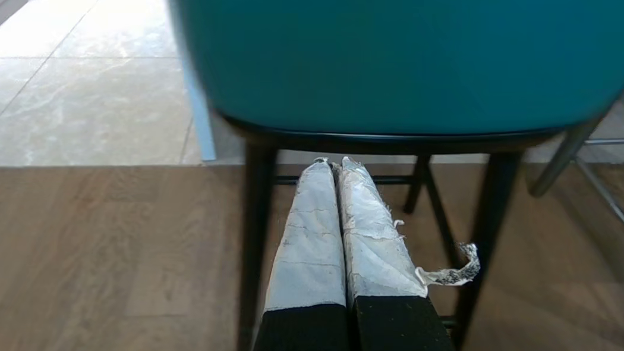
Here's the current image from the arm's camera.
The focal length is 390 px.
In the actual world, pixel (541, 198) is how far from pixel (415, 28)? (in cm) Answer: 99.2 cm
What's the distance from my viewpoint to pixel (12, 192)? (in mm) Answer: 975 mm
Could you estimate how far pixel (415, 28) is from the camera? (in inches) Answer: 9.5 in
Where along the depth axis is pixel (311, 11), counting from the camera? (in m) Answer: 0.239 m
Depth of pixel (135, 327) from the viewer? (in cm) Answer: 74.6 cm
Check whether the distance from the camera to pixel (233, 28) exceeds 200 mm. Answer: yes
